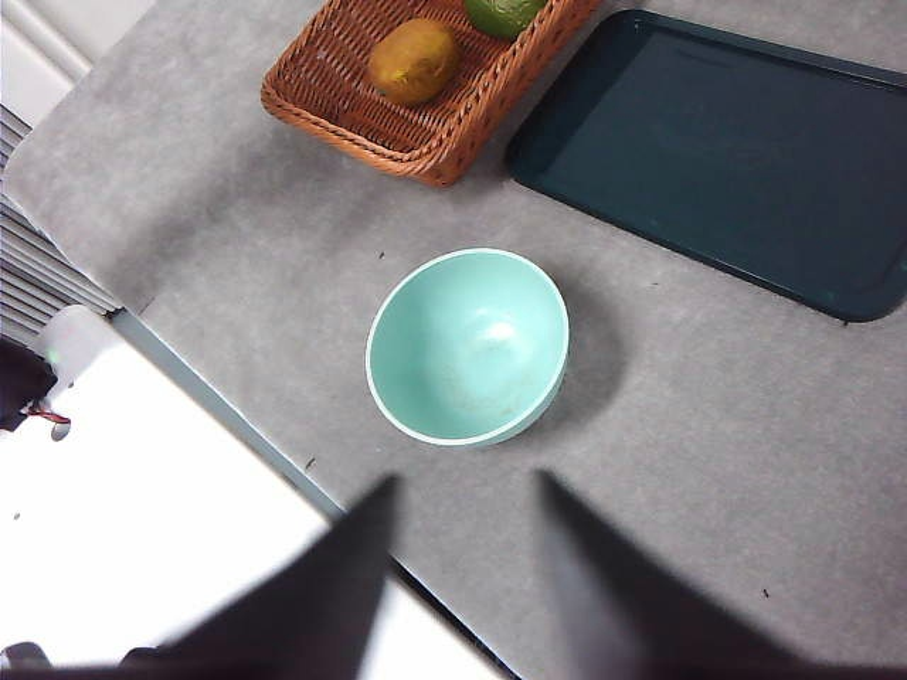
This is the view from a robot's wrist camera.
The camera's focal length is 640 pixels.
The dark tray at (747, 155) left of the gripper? no
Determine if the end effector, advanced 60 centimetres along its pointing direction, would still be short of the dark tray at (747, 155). no
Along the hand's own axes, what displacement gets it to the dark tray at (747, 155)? 17.8 centimetres right, then 3.3 centimetres up, then 31.4 centimetres forward
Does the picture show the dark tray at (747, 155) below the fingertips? no
